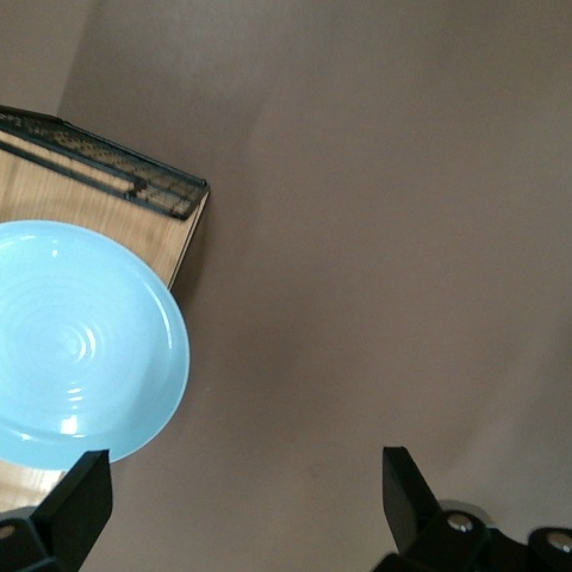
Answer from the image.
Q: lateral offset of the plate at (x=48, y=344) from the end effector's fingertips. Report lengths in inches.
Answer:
left by 5.9 inches
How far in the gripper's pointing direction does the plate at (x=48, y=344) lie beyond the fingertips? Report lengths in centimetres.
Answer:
16.7 centimetres
